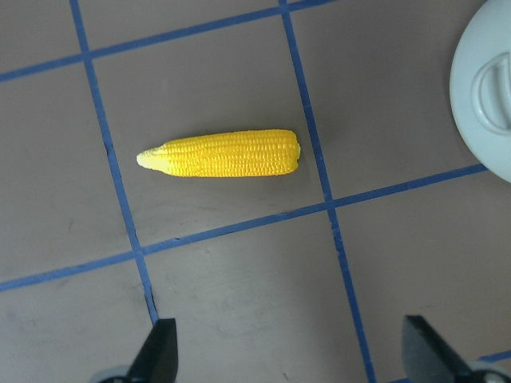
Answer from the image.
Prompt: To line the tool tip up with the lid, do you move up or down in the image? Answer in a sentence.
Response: Shift up.

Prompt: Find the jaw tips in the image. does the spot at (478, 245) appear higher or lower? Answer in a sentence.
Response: In the image, the spot at (478, 245) appears higher than the jaw tips.

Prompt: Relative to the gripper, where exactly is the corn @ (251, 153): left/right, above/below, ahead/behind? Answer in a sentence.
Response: 2.0 cm left, 7.4 cm up and 24.4 cm forward to get there.

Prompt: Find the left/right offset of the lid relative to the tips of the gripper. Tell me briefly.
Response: 20.3 cm right, approximately.

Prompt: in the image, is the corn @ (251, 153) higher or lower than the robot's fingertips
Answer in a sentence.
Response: In the image, the corn @ (251, 153) appears higher than the robot's fingertips.

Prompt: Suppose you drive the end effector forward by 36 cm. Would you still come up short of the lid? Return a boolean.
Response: False

